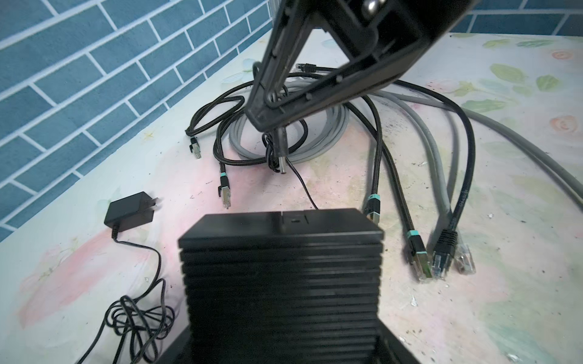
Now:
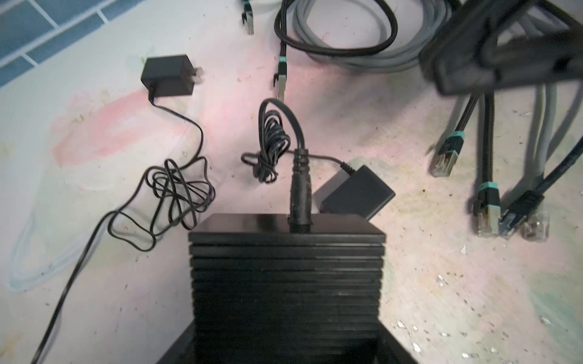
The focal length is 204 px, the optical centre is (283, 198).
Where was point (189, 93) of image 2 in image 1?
[150, 220]
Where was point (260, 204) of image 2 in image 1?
hidden
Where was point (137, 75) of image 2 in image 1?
[102, 218]
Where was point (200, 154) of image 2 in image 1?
[159, 276]
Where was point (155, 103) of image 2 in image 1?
[118, 238]
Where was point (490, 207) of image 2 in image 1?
[418, 254]
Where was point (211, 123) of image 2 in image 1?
[170, 242]
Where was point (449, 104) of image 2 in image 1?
[362, 171]
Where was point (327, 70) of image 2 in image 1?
[263, 171]
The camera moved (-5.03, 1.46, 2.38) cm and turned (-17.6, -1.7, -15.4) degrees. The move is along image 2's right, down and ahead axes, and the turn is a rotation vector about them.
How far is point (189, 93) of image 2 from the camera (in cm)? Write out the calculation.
Same point in image 1: (150, 220)
Lens distortion: small, but non-square pixels can throw off triangulation
Depth: about 25.0 cm
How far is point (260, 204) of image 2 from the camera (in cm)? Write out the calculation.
Same point in image 1: hidden, so can't triangulate
Depth: about 19.6 cm
